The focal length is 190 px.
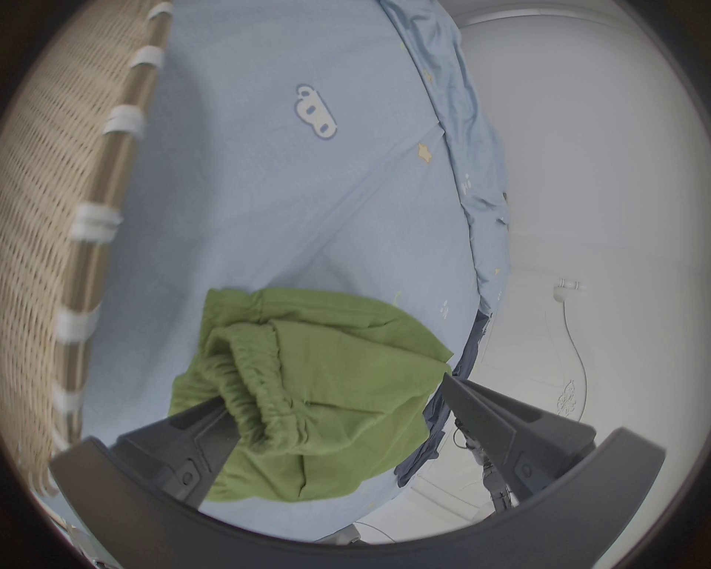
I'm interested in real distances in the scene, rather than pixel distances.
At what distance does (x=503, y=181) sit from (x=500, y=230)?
0.551 feet

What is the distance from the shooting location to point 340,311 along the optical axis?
0.149m

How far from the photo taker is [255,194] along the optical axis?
4.36 inches

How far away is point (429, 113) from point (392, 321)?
0.347 m

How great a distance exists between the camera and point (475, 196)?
0.377m

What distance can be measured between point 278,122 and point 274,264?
105 millimetres

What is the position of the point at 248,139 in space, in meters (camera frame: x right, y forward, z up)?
(-0.070, 0.098, 0.096)

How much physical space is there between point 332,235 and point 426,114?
0.942 feet

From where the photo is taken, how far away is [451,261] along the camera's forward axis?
0.374m

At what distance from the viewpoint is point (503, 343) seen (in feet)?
2.860

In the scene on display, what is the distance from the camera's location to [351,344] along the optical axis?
143 mm

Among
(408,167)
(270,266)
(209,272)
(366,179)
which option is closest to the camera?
(209,272)

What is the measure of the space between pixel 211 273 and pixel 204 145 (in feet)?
0.262

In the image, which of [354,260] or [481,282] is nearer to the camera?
[354,260]

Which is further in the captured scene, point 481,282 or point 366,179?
point 481,282

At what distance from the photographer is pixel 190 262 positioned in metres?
0.090

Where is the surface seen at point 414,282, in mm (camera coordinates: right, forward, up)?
(85, 271, 4)

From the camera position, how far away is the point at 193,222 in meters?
0.087

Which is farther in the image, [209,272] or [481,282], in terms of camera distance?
[481,282]

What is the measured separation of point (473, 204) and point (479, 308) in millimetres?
473

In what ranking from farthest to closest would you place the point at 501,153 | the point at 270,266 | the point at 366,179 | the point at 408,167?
the point at 501,153, the point at 408,167, the point at 366,179, the point at 270,266

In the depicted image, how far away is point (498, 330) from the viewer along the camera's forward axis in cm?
92.9

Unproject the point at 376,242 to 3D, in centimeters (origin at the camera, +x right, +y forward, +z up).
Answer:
(2.3, 20.1, 4.5)
